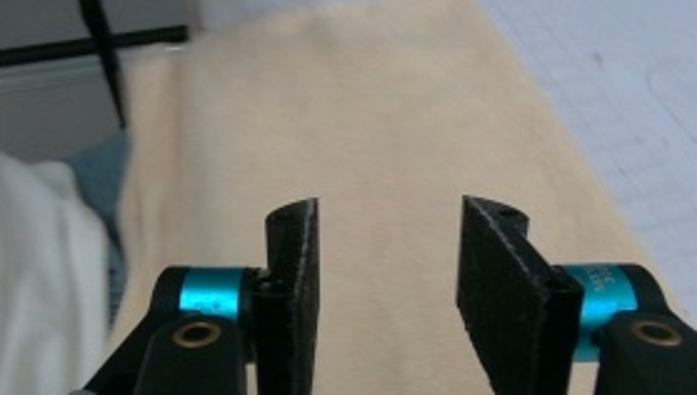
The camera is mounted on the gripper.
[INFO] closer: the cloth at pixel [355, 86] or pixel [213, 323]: pixel [213, 323]
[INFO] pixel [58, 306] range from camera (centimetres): 28.3
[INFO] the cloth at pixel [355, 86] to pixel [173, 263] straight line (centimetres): 16.3
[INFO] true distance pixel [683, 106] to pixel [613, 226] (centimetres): 11.7
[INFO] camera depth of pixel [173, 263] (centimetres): 27.1
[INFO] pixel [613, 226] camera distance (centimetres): 28.1
